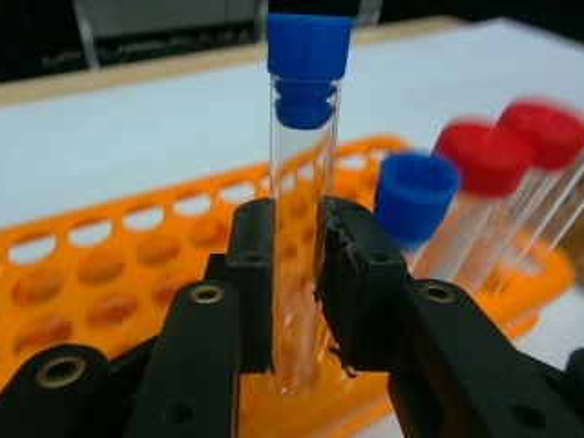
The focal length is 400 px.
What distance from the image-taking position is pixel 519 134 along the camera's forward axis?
0.103 m

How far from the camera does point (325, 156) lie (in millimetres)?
73

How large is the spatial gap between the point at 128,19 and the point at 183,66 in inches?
52.60

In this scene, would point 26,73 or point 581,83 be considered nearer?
point 581,83

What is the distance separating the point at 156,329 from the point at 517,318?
0.135 m

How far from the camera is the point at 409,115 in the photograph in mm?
371

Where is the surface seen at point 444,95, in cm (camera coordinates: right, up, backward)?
(15.2, 12.3, -40.9)

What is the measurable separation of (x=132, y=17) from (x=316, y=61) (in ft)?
5.811

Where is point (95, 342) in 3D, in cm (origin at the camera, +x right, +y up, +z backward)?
(-6.5, -4.1, -12.5)

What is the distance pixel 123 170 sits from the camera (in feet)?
0.886

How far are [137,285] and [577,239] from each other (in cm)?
24.1

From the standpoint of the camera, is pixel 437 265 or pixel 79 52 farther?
pixel 79 52

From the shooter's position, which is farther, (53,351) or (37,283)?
(37,283)

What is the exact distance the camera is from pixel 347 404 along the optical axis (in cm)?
12.4

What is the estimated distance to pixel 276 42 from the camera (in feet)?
0.207

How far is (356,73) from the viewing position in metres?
0.433

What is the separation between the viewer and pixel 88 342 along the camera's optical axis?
0.410ft
